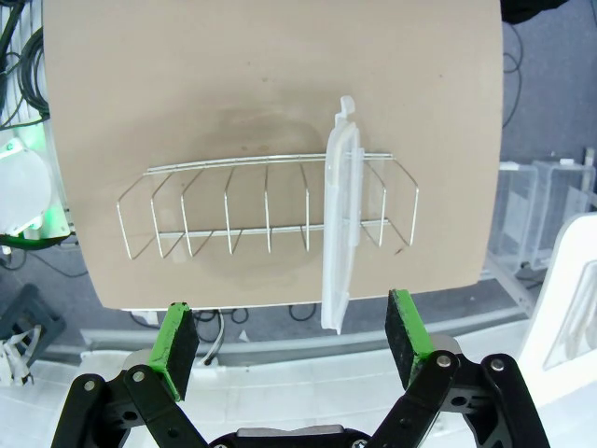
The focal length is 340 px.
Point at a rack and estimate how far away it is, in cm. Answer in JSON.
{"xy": [235, 163], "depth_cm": 39.0}
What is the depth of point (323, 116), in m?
0.374
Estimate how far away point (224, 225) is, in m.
0.422
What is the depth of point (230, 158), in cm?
38.9
